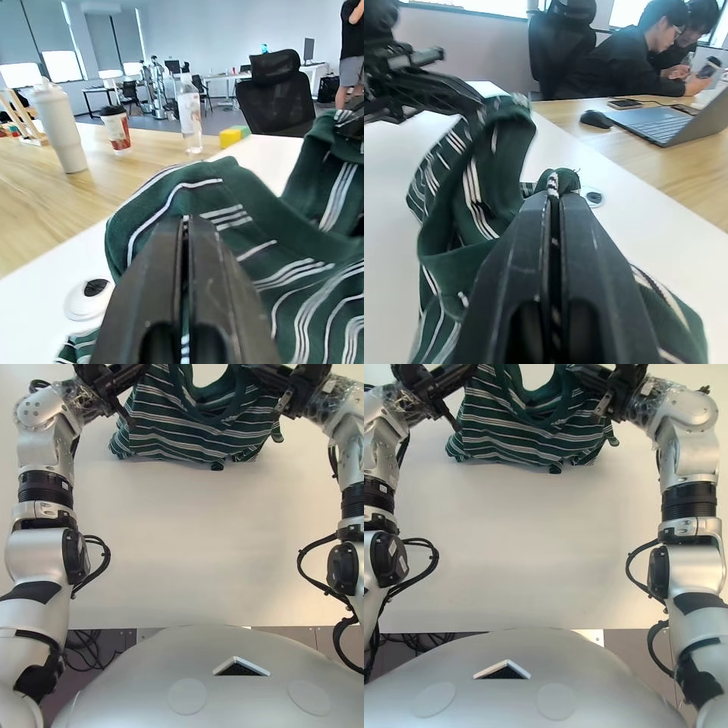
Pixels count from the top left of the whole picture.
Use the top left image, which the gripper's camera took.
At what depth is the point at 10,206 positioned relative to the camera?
0.479 m

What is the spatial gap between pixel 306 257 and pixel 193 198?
0.192 ft

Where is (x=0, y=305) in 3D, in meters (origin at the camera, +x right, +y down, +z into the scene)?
(-0.208, 0.142, 0.250)

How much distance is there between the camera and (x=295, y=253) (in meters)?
0.104

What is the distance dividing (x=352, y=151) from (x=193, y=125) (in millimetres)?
505

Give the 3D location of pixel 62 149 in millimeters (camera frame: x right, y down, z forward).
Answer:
(-301, -82, 581)

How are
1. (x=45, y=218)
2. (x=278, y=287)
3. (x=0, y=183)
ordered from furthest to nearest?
(x=0, y=183) → (x=45, y=218) → (x=278, y=287)

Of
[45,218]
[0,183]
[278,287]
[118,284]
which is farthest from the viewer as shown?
[0,183]

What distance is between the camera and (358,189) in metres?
0.153

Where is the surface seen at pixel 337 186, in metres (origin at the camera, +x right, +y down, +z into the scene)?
(0.104, 0.003, 0.156)

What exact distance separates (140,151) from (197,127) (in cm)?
19.4

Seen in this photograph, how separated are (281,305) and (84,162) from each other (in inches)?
24.23

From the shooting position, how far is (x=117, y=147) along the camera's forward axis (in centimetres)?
69.7

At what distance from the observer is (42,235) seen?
0.376 meters

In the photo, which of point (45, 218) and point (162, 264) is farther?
point (45, 218)

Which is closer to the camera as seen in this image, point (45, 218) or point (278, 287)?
point (278, 287)

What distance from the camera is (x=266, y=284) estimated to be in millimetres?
102

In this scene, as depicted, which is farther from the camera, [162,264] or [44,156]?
[44,156]

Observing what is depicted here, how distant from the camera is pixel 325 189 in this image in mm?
158

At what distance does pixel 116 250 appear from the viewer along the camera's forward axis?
0.340 ft

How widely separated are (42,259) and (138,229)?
28.4 centimetres

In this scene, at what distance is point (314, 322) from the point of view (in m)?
0.109

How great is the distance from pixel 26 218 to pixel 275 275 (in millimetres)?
476
